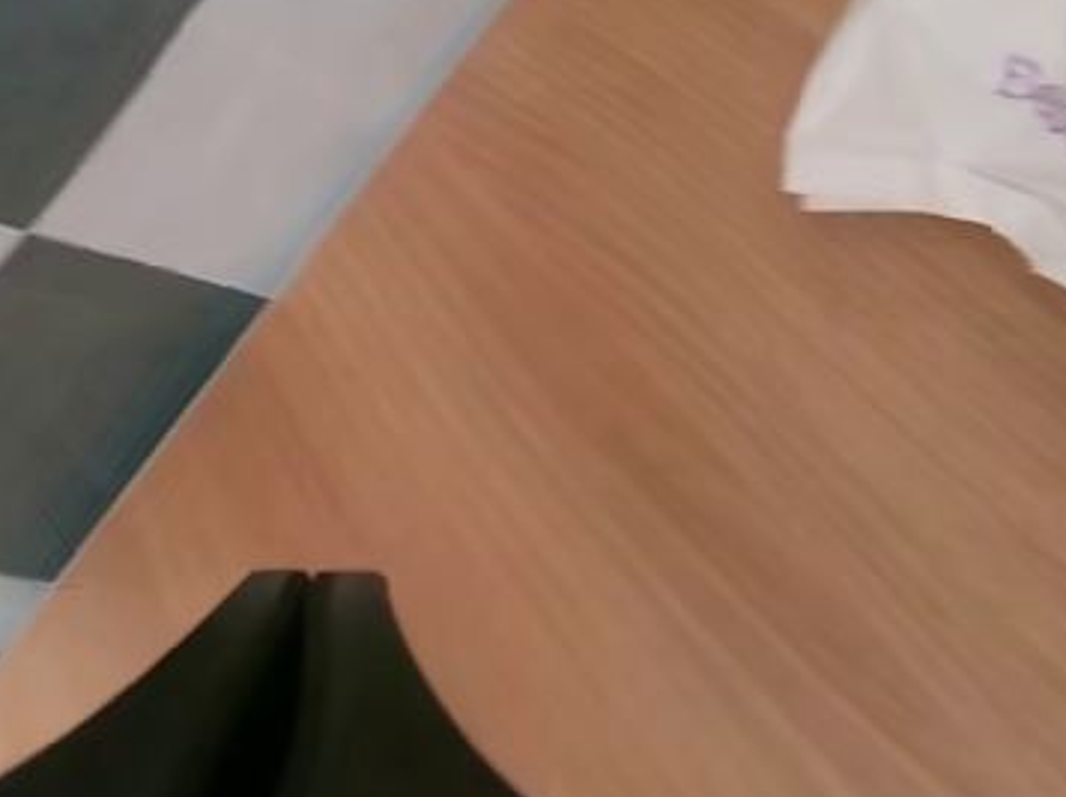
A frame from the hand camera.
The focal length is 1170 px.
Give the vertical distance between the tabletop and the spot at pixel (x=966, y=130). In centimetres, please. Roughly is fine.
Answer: approximately 4 cm
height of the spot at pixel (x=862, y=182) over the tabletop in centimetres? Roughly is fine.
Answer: approximately 4 cm
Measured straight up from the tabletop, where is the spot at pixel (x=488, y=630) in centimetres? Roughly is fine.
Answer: approximately 0 cm
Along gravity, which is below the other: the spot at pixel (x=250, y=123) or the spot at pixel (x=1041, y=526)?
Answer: the spot at pixel (x=1041, y=526)
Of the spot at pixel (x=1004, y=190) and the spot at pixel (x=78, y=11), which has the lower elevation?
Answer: the spot at pixel (x=1004, y=190)
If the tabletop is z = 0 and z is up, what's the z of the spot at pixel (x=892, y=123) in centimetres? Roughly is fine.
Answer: approximately 4 cm
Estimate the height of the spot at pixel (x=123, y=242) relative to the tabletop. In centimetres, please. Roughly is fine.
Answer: approximately 6 cm
